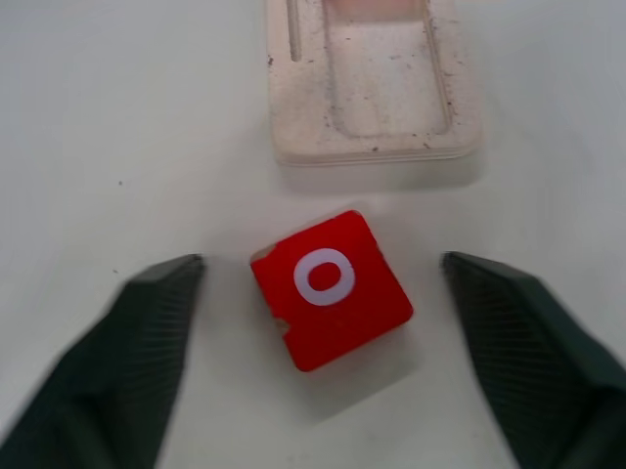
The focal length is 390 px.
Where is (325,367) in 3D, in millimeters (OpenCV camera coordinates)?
(5, 37, 106)

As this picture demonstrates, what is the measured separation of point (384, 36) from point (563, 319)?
0.342 feet

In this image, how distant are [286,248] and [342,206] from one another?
0.087ft

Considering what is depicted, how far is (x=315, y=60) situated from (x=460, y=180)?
5.8 centimetres

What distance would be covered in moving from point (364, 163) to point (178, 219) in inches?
2.35

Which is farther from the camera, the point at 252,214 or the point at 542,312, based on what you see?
the point at 252,214

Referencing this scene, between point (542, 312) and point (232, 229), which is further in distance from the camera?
point (232, 229)

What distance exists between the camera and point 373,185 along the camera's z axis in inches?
4.74

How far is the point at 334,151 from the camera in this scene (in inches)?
4.39

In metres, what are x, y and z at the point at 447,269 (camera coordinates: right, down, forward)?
(0.037, 0.009, 0.102)

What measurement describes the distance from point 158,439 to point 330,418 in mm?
46

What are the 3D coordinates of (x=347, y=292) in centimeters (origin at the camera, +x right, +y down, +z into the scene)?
(1.0, 1.5, 9.9)

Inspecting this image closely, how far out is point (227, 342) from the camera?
0.355ft

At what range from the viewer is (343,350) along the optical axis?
0.095 metres

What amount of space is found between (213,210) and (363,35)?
0.252ft

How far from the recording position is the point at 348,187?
0.120 meters

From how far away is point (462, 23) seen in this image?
134 mm

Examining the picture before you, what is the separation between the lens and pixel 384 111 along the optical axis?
0.121m

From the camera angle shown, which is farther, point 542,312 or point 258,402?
point 258,402

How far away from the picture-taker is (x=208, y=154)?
12.3cm

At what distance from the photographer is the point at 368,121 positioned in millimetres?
120
